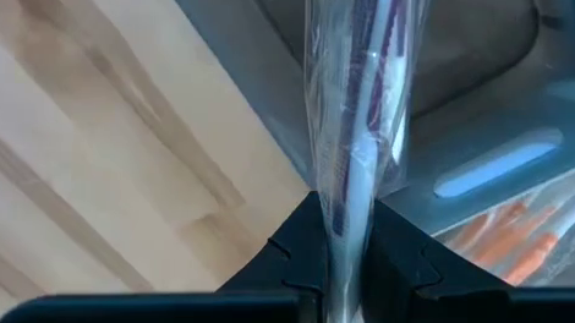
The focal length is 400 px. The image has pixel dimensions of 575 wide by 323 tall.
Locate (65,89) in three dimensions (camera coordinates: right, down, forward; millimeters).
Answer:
(-125, -41, 229)

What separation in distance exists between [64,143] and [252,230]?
4.97 inches

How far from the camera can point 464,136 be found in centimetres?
20.2

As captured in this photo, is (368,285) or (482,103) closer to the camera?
(368,285)

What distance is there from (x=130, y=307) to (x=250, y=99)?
0.20 m

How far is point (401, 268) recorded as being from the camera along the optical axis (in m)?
0.07

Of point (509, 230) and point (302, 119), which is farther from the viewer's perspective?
point (302, 119)

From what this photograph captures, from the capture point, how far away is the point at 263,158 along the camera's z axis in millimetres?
242

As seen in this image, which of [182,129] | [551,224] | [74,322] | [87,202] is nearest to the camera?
[74,322]

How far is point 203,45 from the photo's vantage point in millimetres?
213

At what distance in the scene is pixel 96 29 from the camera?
21.2 centimetres

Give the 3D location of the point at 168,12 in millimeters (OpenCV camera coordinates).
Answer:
(-61, -77, 206)

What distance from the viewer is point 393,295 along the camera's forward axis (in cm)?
7.0

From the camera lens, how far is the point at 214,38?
8.30 inches

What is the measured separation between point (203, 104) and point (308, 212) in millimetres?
154

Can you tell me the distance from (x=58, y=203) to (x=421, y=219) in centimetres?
22.6

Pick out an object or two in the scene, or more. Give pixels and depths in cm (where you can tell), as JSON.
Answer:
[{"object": "handle", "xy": [346, 176], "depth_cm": 8.2}, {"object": "wrapped toothbrush", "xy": [361, 61]}]

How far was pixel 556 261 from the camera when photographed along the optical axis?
0.20 m
